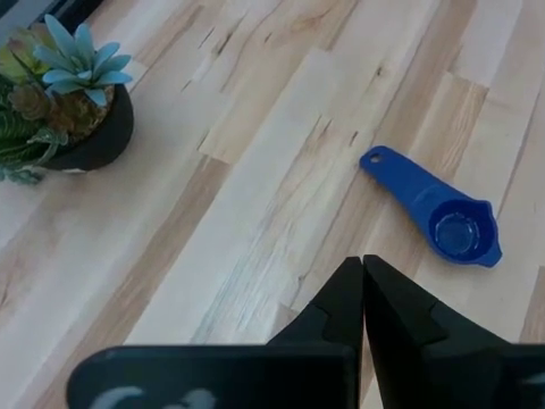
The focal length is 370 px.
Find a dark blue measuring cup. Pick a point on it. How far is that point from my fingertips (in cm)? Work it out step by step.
Where the fingertips would meet: at (361, 273), depth ≈ 11.0 cm
Dark blue measuring cup: at (453, 217), depth ≈ 29.3 cm
Ahead = object depth - fingertip depth = 29.3 - 11.0 = 18.3 cm
Right of the fingertips ≈ 9.1 cm
Down from the fingertips ≈ -1.2 cm
Straight-line distance = √(ahead² + right² + down²) = √(18.3² + 9.1² + (-1.2)²) = 20.5 cm
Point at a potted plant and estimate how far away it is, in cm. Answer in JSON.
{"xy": [47, 117], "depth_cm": 23.4}
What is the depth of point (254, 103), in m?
0.346
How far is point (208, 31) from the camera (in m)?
0.377
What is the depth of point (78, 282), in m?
0.287
